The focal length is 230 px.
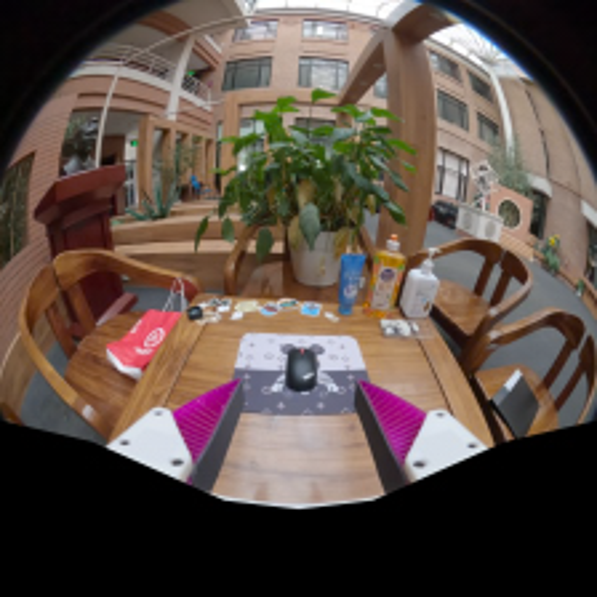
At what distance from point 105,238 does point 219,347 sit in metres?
1.460

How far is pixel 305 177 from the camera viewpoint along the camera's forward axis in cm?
83.0

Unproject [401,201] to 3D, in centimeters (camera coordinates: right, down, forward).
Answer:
(72.0, -68.1, 143.3)

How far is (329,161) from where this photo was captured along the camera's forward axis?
829 mm

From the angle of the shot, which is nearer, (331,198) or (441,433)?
(441,433)

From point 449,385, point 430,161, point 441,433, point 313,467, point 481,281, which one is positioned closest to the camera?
point 441,433

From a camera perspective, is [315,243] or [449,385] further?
[315,243]

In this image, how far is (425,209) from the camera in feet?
4.685

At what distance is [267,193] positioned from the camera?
86.9 cm

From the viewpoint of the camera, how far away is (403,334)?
522mm

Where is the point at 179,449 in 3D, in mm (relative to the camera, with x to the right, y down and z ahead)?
(-48, 61, 69)

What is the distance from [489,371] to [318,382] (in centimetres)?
69.8

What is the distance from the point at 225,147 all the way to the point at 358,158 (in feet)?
13.355

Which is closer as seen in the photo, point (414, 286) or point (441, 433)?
point (441, 433)

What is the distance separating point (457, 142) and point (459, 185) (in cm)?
162.2

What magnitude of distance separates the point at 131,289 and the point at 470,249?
8.942ft

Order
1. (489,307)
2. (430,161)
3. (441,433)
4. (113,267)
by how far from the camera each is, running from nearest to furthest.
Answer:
(441,433) → (113,267) → (489,307) → (430,161)

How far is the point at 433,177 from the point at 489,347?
1299mm

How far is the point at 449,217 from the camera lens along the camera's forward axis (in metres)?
5.302

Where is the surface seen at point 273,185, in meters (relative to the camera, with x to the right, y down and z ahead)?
(-0.102, -0.446, 0.847)

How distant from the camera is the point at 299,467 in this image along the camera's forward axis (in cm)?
26.2

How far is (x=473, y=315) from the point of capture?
928 millimetres

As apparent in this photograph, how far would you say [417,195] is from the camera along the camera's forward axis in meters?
1.389
